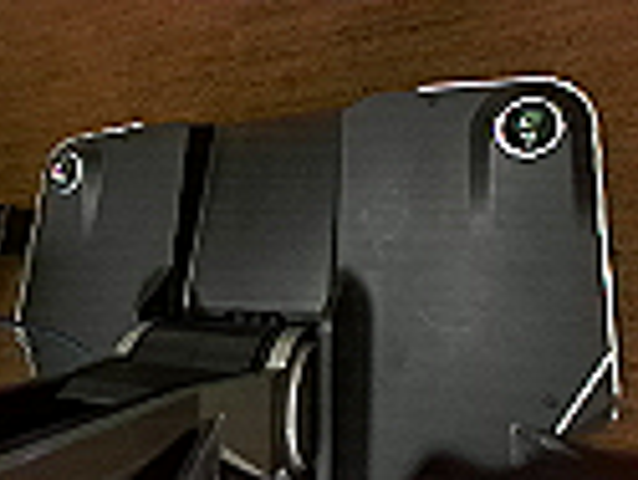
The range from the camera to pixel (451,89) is 44.2 cm.
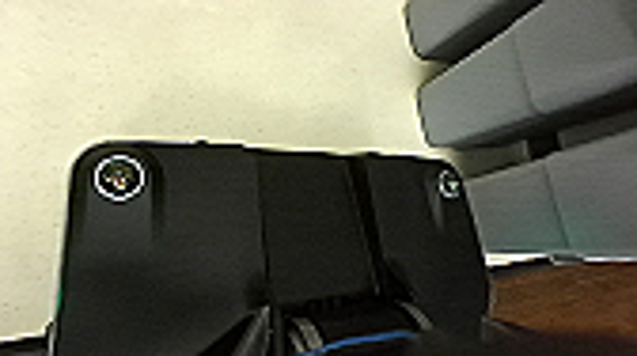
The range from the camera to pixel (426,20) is 102.8 cm.
